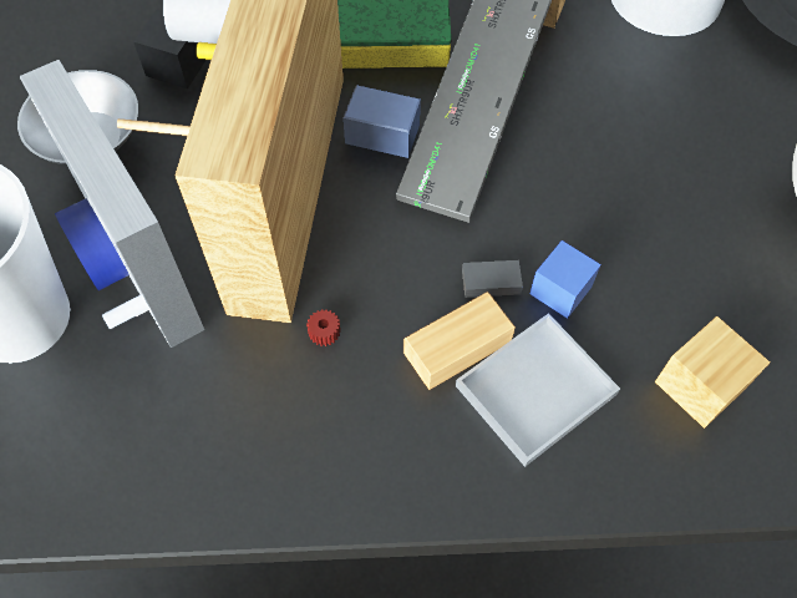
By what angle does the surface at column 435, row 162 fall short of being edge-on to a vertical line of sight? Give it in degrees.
78 degrees
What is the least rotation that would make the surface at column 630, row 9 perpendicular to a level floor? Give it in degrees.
0 degrees
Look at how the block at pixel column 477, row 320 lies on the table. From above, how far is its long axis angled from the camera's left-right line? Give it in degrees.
32 degrees
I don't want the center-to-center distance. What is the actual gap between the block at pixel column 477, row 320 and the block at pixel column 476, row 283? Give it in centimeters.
0.9 cm
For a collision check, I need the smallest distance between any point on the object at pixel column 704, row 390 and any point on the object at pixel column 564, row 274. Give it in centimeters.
6.8 cm
